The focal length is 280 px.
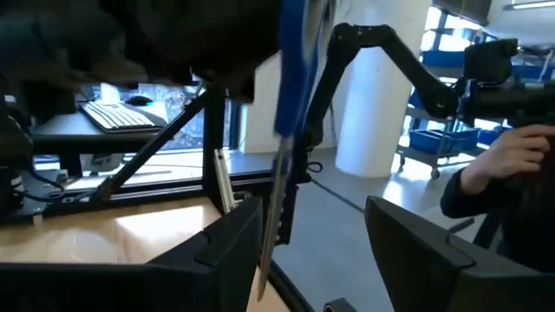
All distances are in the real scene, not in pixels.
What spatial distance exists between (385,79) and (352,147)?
835 millimetres

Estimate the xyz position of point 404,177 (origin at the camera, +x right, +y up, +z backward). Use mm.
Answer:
(1597, -232, -3589)

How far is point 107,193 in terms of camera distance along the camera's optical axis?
0.543m

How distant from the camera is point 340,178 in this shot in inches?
129.72

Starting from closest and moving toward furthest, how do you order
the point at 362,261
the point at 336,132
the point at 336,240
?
the point at 362,261 < the point at 336,240 < the point at 336,132

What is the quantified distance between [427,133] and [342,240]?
1.978 m

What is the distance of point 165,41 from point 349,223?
2350 mm

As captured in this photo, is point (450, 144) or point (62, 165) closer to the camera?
point (62, 165)

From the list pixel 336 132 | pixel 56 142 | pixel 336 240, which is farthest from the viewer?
pixel 336 132

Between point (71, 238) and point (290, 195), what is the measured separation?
0.482 meters

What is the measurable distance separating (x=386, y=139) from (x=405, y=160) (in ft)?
2.438

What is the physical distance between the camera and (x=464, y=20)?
3.500 metres

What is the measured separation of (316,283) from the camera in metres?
1.603

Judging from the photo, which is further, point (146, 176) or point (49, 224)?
point (146, 176)

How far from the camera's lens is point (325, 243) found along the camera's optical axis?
6.543ft

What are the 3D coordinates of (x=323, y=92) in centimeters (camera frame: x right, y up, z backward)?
(11.7, 18.2, -76.3)

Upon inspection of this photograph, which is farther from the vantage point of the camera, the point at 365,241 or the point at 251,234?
the point at 365,241

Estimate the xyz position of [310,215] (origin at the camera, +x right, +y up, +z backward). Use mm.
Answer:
(261, -476, -2377)

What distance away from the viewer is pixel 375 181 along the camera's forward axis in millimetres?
3324

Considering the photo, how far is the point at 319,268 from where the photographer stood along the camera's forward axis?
1.740 metres

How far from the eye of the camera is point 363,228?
226.7 centimetres

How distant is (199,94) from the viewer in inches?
22.71

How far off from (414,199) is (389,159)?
562mm
